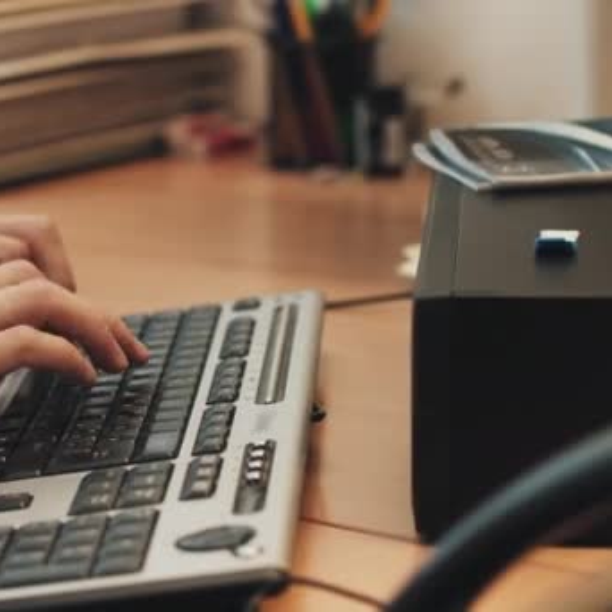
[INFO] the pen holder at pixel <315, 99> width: 7 cm
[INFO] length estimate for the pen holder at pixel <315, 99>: 11 cm
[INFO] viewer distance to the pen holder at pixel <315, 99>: 202 cm
